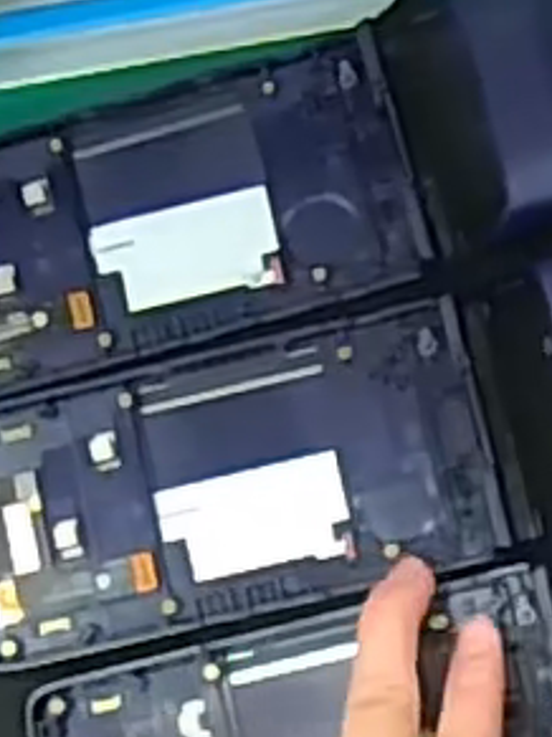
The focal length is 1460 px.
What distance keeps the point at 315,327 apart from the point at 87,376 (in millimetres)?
72

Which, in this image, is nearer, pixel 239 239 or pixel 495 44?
pixel 495 44

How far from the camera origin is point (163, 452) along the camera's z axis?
44.9cm

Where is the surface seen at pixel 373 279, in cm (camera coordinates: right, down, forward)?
(3.0, -2.7, 44.7)

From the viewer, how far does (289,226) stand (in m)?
0.455

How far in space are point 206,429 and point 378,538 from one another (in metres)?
0.063

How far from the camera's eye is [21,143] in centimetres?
47.2

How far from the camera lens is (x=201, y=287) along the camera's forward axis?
455 millimetres

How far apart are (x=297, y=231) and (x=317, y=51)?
2.24 inches

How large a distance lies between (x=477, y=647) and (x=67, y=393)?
0.152 m

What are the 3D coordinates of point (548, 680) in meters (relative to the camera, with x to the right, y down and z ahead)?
(0.074, 0.085, 0.393)

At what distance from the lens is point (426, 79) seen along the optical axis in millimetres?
448

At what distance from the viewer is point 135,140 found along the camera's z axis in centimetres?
46.5

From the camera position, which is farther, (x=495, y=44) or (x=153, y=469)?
(x=153, y=469)

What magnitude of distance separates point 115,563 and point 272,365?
0.077 metres

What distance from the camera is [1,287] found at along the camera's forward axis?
1.522 ft

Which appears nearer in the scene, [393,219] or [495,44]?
[495,44]

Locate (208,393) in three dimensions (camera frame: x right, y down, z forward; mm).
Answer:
(-21, 8, 451)

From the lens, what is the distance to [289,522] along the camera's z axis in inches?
17.32

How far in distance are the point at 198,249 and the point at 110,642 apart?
124mm

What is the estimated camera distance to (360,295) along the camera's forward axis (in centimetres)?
44.7
